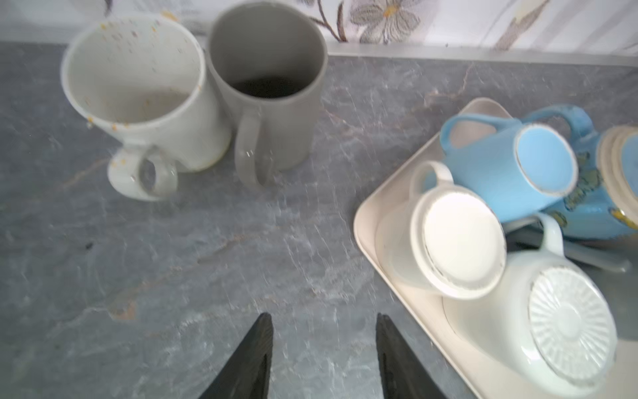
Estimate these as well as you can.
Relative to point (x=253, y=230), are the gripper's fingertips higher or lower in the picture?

lower

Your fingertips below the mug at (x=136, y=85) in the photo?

yes

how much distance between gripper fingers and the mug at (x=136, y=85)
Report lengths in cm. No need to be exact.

24

